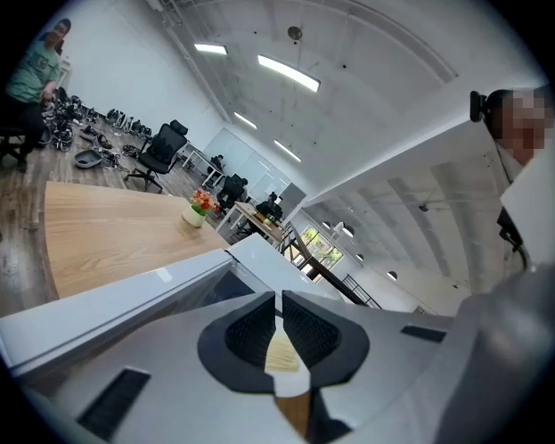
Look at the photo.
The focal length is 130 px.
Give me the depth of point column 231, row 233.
2.95 metres
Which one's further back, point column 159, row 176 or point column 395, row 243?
point column 395, row 243
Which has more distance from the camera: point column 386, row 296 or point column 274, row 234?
point column 386, row 296
